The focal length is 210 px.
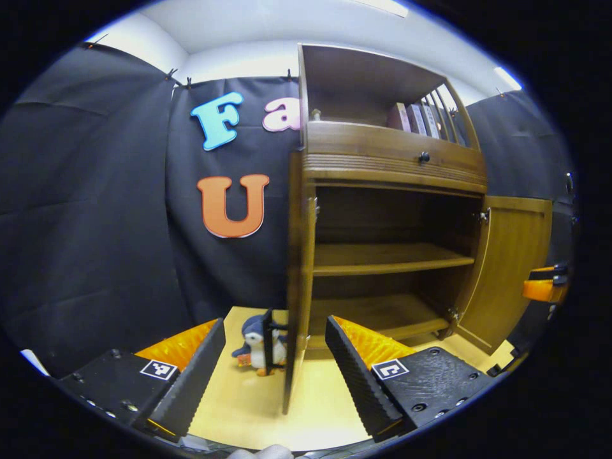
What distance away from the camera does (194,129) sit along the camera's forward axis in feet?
2.327

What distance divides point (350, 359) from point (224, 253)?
2.679ft

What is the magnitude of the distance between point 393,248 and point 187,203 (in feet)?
2.676

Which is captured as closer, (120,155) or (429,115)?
(120,155)

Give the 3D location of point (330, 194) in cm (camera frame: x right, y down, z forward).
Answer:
(9.1, -14.5, 72.6)

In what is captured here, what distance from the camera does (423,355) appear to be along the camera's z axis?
70 mm

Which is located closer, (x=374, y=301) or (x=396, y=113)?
(x=396, y=113)

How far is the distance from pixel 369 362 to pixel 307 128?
42.5cm

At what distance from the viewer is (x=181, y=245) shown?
2.561 ft

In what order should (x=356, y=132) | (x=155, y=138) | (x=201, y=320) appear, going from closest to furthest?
(x=356, y=132), (x=155, y=138), (x=201, y=320)

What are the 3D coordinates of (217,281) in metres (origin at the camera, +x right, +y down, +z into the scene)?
(-0.394, 0.268, 0.831)

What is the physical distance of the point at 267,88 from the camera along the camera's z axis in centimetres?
73.4

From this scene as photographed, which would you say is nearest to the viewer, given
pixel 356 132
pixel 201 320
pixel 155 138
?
pixel 356 132

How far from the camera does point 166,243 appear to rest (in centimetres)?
66.7

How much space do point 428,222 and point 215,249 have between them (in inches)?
36.17

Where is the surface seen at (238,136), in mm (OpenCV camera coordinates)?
(-275, -454, 755)

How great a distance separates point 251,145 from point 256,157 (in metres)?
0.068

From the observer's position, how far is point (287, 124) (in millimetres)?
766

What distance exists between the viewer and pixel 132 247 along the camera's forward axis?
50.3 centimetres

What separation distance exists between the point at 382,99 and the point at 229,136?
687 mm

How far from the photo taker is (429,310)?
63.6 cm

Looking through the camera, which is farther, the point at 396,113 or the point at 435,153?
the point at 396,113

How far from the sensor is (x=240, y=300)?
2.826ft
